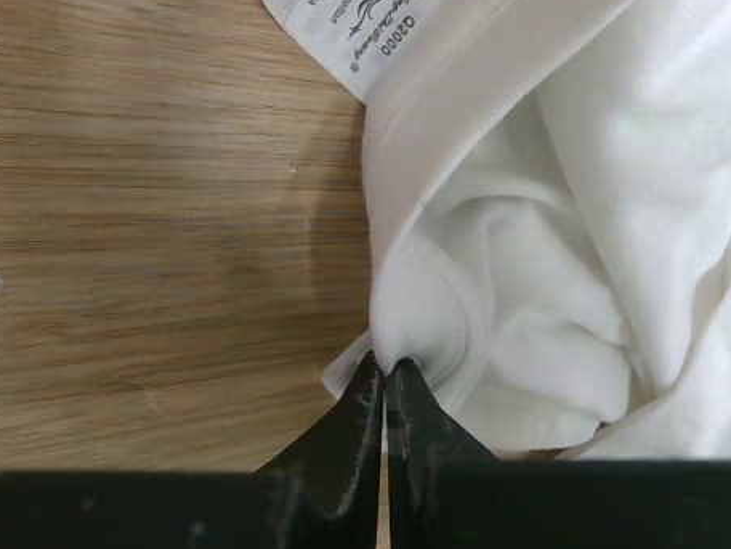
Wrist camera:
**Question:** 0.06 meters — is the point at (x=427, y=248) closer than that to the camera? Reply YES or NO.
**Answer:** NO.

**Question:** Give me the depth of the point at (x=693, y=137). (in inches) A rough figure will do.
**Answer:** About 5 inches.

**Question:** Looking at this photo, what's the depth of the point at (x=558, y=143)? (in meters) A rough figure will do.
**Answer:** About 0.14 meters.

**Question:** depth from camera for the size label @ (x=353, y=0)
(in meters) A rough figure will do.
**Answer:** About 0.12 meters.

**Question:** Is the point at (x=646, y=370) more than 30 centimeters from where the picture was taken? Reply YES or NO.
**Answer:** NO.

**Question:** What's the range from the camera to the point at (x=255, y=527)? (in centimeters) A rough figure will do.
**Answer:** About 3 centimeters.

